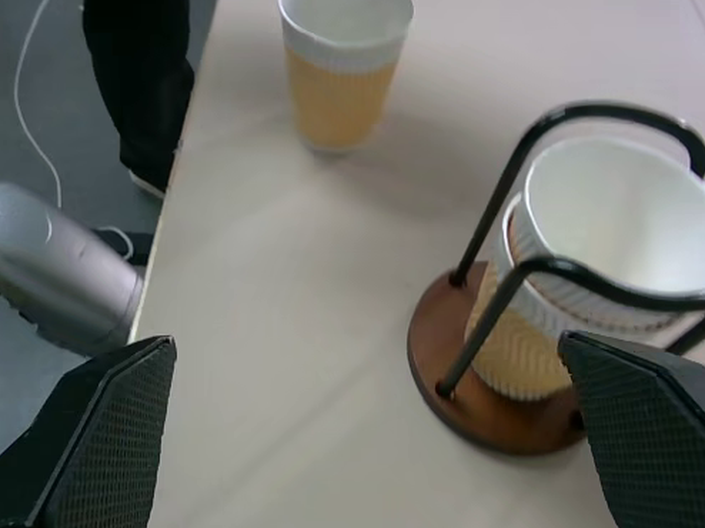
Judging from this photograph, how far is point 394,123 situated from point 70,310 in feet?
0.980

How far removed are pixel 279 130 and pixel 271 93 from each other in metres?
0.035

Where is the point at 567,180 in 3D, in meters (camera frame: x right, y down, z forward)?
(0.083, -0.032, 0.226)

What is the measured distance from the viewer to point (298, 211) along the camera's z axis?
33.0cm

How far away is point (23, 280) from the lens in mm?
415

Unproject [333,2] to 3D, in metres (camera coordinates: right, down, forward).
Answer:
(-0.012, -0.154, 0.336)

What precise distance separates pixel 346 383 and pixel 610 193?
143 millimetres

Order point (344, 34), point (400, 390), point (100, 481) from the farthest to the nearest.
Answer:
point (344, 34) → point (400, 390) → point (100, 481)

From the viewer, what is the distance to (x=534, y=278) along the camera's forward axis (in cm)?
19.5

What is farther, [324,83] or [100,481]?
[324,83]

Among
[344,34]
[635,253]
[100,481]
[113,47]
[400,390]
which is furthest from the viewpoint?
[113,47]

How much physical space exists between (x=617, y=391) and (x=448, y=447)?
0.189 m

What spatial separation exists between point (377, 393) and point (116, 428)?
0.211 m

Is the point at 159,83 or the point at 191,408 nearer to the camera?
the point at 191,408

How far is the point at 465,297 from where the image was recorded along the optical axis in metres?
0.300

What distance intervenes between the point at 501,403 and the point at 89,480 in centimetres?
23.3

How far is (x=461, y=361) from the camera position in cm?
23.7

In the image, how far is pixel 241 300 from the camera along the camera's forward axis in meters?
0.293

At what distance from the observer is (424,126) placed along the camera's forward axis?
0.383 metres

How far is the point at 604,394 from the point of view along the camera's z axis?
0.093 metres

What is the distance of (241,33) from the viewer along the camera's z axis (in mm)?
412

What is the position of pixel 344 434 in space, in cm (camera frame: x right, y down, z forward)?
(-0.4, 8.0, 26.2)

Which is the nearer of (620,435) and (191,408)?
(620,435)
